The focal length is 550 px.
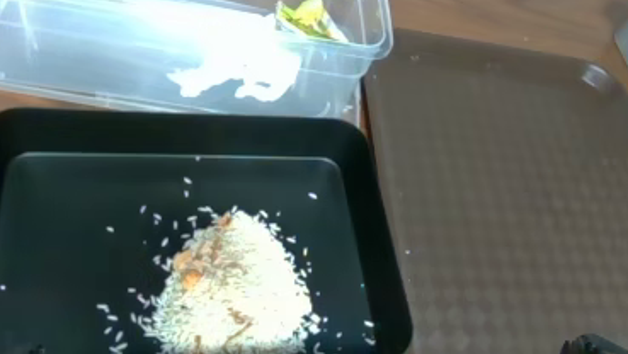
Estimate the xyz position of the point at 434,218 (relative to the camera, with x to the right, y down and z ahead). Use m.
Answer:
(0.098, 0.034, 0.453)

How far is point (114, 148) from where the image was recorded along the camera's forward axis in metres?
0.41

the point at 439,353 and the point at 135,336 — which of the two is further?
the point at 439,353

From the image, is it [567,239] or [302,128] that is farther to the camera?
[567,239]

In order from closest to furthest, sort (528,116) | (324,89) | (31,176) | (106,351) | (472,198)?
(106,351), (31,176), (324,89), (472,198), (528,116)

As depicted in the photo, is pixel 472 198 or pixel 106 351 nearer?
pixel 106 351

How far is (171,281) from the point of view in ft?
1.21

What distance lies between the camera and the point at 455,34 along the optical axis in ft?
1.92

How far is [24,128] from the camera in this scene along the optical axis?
0.37m

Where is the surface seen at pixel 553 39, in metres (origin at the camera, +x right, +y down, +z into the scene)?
(0.270, -0.155, 0.626)

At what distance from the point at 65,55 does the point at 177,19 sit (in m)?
0.09

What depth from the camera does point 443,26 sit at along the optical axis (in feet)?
1.93

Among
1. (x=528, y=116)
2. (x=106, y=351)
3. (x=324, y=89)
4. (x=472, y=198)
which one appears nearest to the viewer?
(x=106, y=351)

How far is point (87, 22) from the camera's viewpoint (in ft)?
1.18

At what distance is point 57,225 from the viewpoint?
1.208ft

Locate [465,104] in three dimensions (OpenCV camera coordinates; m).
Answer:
(0.145, -0.069, 0.532)

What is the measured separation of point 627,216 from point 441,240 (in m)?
0.20

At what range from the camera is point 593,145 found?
548 millimetres

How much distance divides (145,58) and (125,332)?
0.614ft

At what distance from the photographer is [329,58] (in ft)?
1.28

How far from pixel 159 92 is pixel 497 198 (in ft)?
0.97

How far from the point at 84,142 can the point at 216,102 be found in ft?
0.34

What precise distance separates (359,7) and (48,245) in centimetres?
29.9
